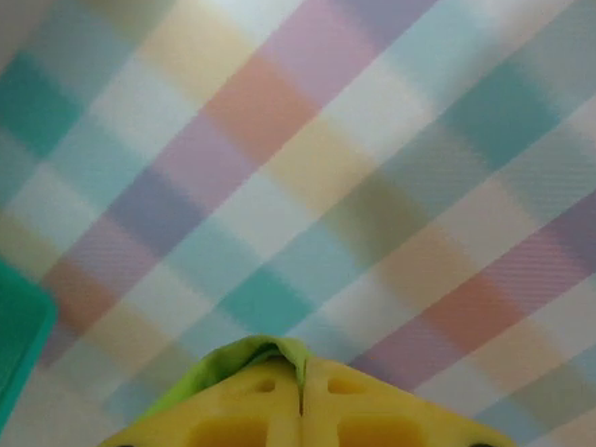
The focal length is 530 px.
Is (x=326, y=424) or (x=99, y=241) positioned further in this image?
(x=99, y=241)

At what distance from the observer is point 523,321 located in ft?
2.089

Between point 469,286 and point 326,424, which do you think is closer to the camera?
point 326,424

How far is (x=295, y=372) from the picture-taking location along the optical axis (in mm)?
85

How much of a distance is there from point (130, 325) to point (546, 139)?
0.538m

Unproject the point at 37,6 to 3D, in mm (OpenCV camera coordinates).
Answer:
(-258, -215, 506)

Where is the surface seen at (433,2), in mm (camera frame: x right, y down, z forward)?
(126, -206, 478)

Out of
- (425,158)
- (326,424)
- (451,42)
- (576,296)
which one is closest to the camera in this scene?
(326,424)

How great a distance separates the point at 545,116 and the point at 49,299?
606 millimetres

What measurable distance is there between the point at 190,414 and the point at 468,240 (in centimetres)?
55.7

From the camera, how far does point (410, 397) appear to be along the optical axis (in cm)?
7.8

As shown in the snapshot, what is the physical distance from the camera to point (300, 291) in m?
0.641

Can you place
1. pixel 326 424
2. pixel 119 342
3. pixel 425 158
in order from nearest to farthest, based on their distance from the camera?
1. pixel 326 424
2. pixel 425 158
3. pixel 119 342

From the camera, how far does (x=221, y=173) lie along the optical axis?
577 mm

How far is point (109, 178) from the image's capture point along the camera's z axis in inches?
23.24

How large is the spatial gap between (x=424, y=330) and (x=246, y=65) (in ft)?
1.242

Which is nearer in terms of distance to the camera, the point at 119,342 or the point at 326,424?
the point at 326,424

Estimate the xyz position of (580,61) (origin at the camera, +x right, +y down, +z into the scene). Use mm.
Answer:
(270, -155, 493)

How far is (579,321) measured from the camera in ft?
2.070

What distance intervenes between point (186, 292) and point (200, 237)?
82 mm

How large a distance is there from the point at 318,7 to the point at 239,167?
0.610 ft

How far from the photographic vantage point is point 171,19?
50.3 cm

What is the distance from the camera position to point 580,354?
653 millimetres
